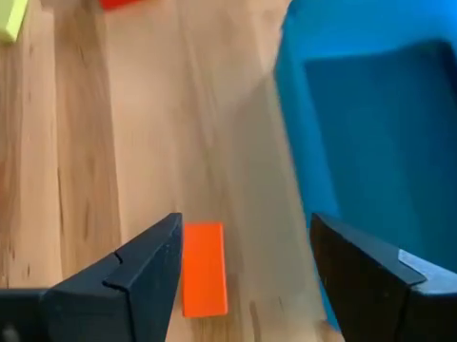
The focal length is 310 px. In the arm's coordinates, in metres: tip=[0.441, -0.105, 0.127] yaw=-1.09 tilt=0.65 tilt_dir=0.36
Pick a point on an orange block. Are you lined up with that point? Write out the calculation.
Orange block: at (203, 265)
Spot straight below the gripper: (221, 243)
Offset right in the image ≈ -0.012 m
Offset up in the image ≈ -0.014 m
Image right, in the arm's axes = (cos(yaw), sin(yaw)) = (cos(-1.09), sin(-1.09)) = (0.462, -0.887)
Image up, in the arm's axes = (-sin(yaw), cos(yaw)) = (0.887, 0.462)
Move = offset right × image right + offset up × image up = -0.012 × (0.462, -0.887) + (-0.014) × (0.887, 0.462) = (-0.018, 0.004) m
Goal = tip + move = (0.441, -0.105) + (-0.018, 0.004) = (0.423, -0.101) m
Length of the move = √((-0.018)² + 0.004²) = 0.018 m
Lined up (within 0.02 m)? 0.018 < 0.02, so yes
